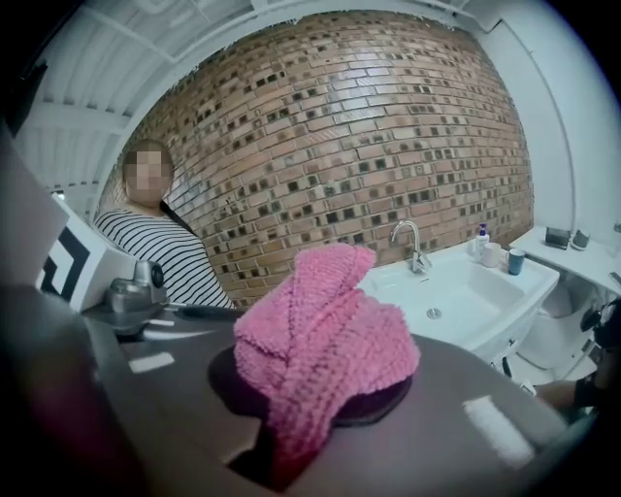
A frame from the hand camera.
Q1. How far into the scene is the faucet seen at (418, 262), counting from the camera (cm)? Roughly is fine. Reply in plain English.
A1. It's 56 cm away.

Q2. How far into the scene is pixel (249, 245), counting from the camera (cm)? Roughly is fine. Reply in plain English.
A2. It's 73 cm away.

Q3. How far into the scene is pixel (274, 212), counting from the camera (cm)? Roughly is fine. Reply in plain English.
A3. It's 66 cm away.

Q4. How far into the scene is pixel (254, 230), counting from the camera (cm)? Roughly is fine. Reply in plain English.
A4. It's 70 cm away.

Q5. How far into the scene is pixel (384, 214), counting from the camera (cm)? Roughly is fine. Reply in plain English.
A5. It's 60 cm away.

